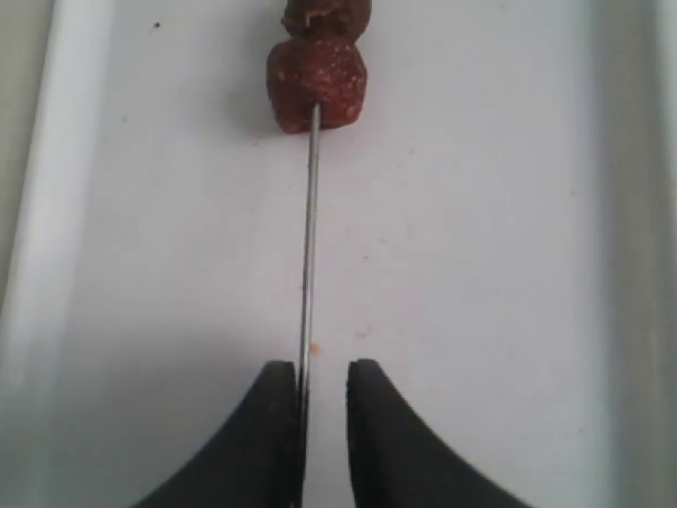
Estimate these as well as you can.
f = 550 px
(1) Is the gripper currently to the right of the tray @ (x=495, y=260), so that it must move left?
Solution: Nope.
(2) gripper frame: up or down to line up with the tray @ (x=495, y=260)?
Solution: Up.
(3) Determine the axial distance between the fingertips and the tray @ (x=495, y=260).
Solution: 0.027m.
